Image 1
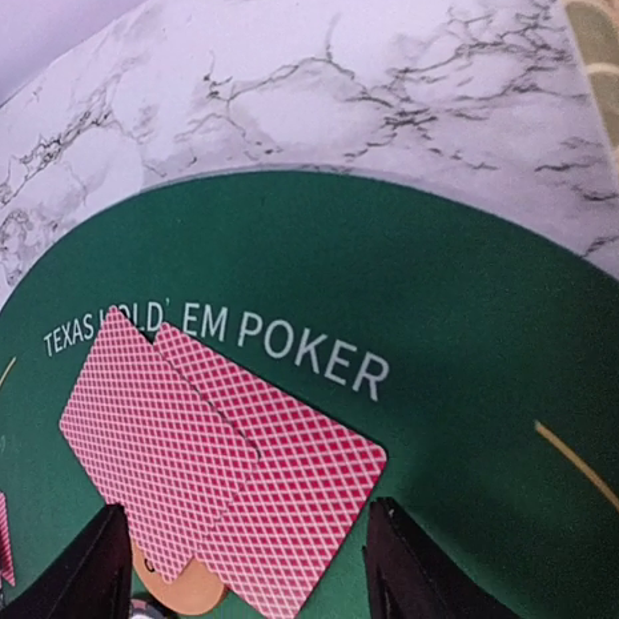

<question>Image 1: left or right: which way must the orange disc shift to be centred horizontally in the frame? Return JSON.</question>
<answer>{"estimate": "right"}</answer>
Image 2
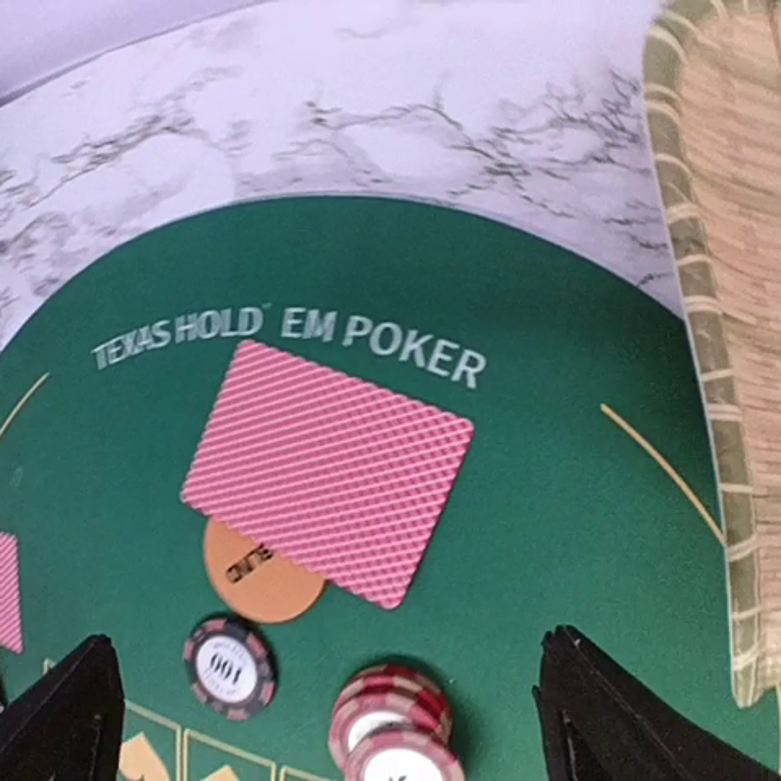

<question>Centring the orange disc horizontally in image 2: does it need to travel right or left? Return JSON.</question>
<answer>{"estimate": "right"}</answer>
